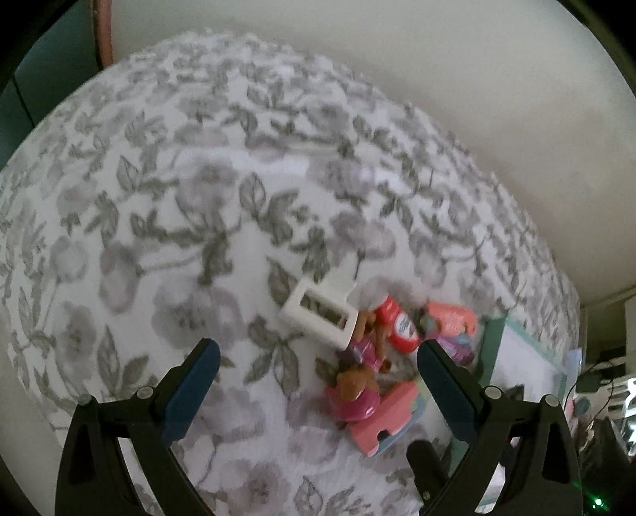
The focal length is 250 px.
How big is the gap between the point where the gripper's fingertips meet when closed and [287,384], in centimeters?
7.0

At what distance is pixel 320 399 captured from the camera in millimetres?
176

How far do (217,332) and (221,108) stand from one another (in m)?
0.267

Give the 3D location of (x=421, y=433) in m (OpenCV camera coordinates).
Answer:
(0.103, 0.157, 0.185)

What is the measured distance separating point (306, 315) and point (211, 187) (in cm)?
14.8

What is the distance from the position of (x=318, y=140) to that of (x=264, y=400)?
0.272 m

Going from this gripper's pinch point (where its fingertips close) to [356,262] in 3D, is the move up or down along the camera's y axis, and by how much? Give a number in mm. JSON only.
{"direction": "up", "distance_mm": 44}

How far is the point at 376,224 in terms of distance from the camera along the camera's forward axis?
24.0 centimetres

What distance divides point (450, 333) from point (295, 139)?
0.861 ft

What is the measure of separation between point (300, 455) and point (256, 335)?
107mm

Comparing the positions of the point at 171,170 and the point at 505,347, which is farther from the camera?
the point at 505,347

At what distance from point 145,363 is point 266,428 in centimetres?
10.8

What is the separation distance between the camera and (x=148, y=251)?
173mm

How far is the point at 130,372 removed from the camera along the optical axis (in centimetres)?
14.1

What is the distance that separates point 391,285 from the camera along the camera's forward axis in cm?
22.3

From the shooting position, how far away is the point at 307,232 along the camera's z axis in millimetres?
216

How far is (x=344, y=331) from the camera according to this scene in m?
0.169

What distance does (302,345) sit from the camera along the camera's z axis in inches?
7.32

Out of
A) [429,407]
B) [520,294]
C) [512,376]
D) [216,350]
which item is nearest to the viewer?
[216,350]

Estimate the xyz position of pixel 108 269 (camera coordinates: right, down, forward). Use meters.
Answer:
(-0.184, -0.003, 0.157)

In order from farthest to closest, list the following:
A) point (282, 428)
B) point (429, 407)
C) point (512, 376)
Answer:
point (512, 376) → point (429, 407) → point (282, 428)

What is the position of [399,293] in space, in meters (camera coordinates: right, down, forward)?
(0.078, 0.020, 0.222)

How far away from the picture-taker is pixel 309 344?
0.188 meters

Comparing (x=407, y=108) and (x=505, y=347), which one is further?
(x=407, y=108)

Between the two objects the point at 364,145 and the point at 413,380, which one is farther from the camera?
the point at 364,145

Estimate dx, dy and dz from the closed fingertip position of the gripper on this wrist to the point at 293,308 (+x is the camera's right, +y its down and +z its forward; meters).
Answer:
(-0.016, -0.011, 0.033)

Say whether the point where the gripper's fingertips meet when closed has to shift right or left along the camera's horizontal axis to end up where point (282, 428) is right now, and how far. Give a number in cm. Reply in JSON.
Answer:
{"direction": "left", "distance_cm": 2.7}
